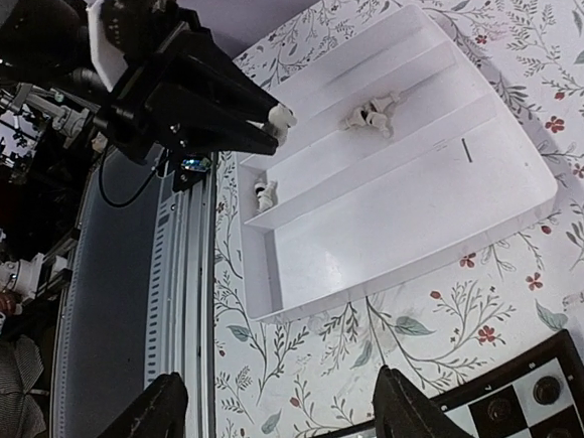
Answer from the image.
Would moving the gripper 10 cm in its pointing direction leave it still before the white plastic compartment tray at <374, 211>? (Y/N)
Y
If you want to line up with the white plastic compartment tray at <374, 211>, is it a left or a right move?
right
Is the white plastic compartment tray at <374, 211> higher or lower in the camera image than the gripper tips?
higher
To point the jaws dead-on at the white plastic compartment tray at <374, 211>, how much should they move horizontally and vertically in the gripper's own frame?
right by 8.7 cm; down by 3.5 cm
